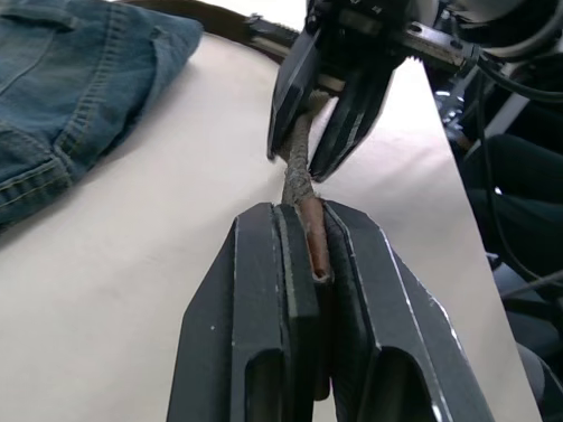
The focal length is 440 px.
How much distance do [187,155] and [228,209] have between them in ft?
0.192

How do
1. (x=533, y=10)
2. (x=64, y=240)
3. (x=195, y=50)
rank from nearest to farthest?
(x=64, y=240), (x=533, y=10), (x=195, y=50)

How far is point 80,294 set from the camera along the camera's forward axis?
193 millimetres

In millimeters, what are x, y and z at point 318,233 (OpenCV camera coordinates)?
(6, 4, 77)

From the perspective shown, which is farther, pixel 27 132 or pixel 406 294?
pixel 27 132

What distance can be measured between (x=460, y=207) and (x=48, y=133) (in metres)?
0.294

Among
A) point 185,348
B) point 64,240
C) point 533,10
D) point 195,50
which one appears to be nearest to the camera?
point 185,348

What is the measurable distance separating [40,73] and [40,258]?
0.163 metres

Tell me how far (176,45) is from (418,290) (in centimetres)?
33.6

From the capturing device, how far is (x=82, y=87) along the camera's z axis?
0.295 m

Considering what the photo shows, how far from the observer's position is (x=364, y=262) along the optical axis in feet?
0.223

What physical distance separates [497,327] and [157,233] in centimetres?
20.6

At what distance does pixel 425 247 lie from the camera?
29.9 cm

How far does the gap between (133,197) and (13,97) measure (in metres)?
0.107

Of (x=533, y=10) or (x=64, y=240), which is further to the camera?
(x=533, y=10)

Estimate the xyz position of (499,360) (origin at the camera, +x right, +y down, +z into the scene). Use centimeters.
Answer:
(12.1, 8.3, 24.3)

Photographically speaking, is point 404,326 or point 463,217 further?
point 463,217

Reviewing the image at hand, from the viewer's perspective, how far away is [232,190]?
28.2 cm

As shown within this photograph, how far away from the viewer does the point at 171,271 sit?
0.718ft

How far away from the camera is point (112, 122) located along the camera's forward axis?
0.899 ft

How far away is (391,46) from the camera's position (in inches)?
7.78

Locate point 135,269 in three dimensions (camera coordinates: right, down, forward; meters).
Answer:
(-0.072, 0.029, 0.213)

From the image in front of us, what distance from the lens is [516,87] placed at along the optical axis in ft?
1.088
